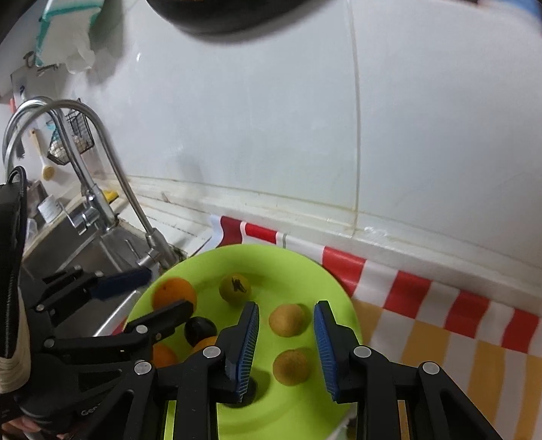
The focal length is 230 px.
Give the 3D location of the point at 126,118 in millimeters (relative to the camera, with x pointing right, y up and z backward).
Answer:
(-253, 184, -327)

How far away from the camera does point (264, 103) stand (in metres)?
0.188

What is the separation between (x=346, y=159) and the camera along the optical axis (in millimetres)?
179

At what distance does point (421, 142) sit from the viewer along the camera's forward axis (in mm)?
133

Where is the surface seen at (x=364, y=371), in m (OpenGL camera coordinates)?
(0.030, -0.049, -0.060)

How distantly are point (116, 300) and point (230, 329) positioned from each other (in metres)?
0.285

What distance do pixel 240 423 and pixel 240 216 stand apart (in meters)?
0.216

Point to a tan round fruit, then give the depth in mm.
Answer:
[287, 319], 170 mm

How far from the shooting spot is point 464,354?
12.1 centimetres

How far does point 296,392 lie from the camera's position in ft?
0.433

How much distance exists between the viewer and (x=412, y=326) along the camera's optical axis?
0.160 m

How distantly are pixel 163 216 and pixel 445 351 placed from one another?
0.437 meters

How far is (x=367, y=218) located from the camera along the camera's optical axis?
199 millimetres

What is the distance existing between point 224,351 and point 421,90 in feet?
0.593

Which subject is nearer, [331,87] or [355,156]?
[331,87]

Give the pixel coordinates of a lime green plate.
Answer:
(302, 420)

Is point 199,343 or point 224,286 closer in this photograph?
point 199,343

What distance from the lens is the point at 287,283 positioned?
0.211 meters

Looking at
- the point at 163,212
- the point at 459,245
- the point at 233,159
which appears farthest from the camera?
the point at 163,212
